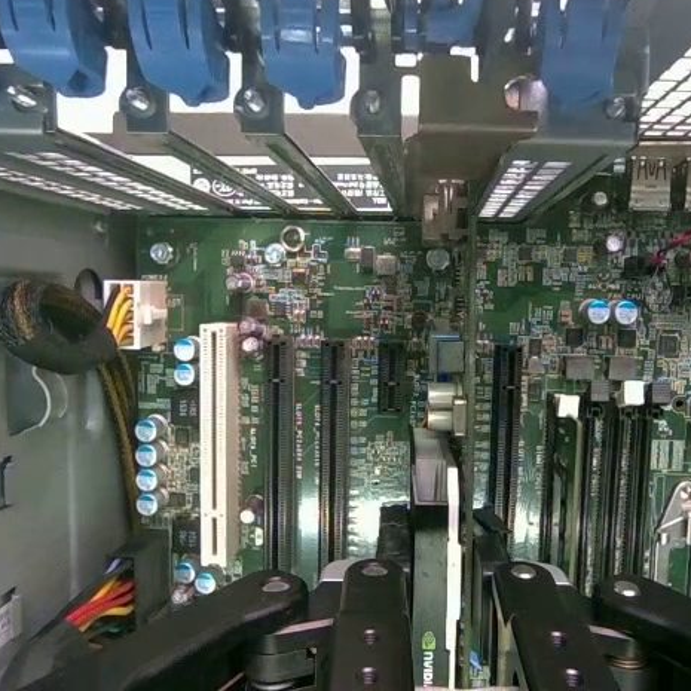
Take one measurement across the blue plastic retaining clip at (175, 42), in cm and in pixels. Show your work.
Real span ~ 1.3 cm
Opposite edges: (135, 52), (221, 32)
Span in pixels = sqrt((221 - 135)**2 + (52 - 32)**2) = 88 px
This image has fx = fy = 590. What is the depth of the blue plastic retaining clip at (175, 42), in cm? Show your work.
Distance = focal length * real span / span in pixels = 590 * 1.3 / 88 = 8.7 cm
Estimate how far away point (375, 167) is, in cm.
12.7
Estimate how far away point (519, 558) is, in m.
0.212
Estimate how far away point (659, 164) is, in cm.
18.5
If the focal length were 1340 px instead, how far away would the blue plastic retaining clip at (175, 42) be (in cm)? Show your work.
Distance = focal length * real span / span in pixels = 1340 * 1.3 / 88 = 19.8 cm
